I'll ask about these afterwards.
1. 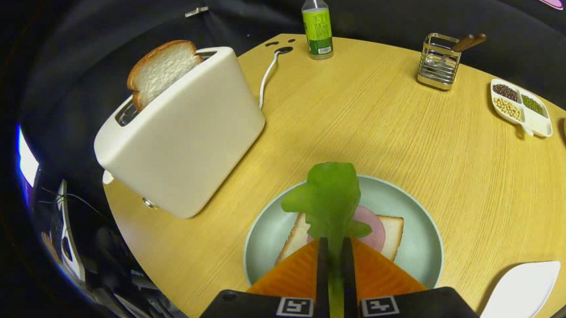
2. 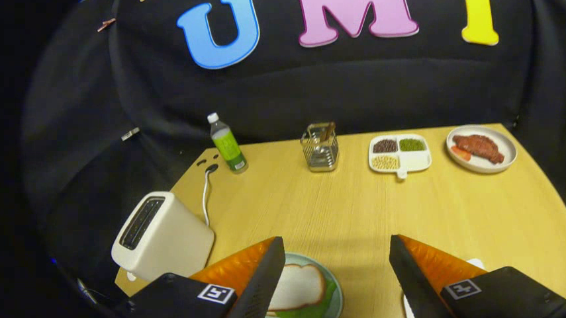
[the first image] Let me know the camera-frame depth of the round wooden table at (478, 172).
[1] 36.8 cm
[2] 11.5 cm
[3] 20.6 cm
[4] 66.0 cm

3

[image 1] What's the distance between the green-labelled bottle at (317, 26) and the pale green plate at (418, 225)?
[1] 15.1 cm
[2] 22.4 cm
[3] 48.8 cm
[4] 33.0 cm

3

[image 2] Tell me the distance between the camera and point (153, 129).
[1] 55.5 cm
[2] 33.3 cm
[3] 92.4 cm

3

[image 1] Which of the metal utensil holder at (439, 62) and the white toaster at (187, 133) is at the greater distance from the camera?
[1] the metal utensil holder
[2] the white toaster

1

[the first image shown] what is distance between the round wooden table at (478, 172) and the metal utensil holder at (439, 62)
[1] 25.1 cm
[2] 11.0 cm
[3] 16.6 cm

1

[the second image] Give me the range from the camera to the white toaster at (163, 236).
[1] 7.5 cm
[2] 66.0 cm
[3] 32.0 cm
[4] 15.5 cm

3

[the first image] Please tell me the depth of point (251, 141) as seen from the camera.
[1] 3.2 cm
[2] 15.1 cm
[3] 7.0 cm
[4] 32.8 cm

4

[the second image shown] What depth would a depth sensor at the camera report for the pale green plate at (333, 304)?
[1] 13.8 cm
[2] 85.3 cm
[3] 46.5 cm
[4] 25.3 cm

4

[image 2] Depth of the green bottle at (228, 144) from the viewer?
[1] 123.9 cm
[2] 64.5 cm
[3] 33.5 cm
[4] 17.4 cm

2

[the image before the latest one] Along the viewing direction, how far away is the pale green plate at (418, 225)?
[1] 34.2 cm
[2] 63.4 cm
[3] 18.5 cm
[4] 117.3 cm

3

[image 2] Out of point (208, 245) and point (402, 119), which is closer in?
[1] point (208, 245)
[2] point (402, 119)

1

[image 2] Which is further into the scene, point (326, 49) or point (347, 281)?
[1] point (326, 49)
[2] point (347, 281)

1

